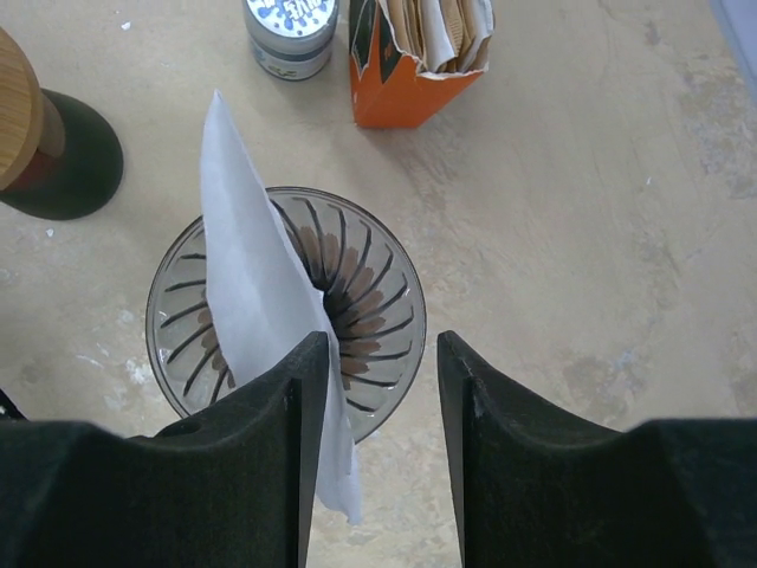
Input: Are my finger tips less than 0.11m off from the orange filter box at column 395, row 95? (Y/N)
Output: N.
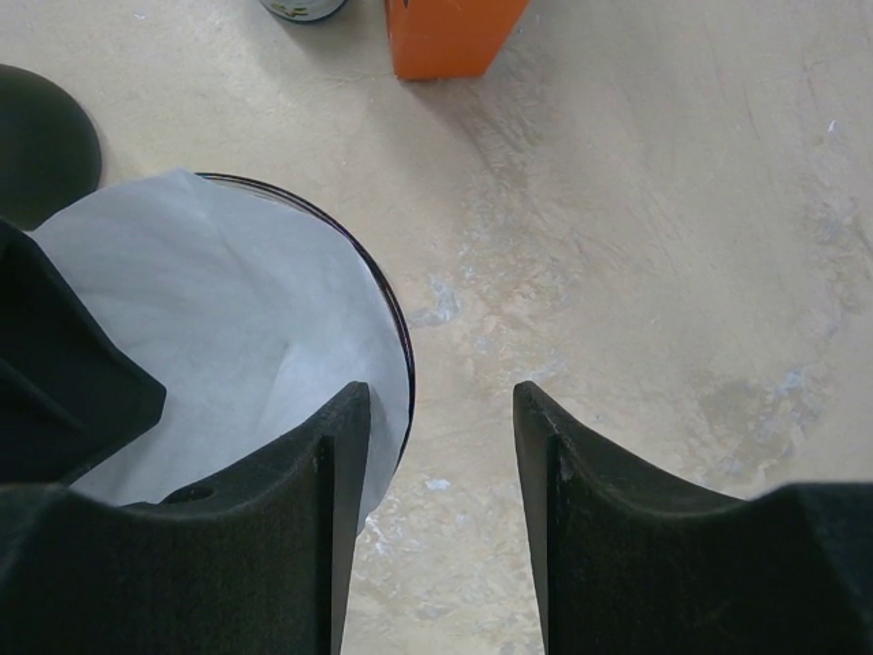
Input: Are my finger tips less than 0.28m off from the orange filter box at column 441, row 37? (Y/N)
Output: Y.
